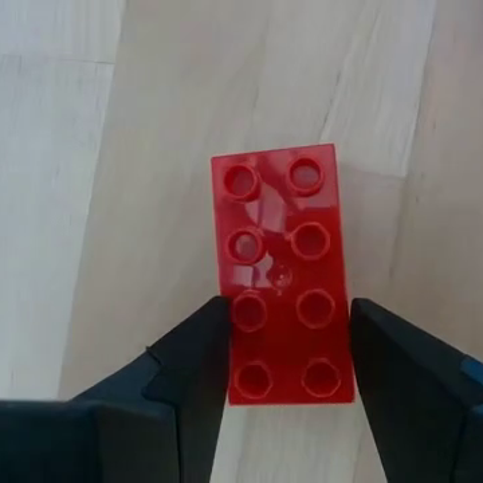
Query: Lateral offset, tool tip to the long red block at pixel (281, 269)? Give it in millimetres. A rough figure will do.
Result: 3 to the left
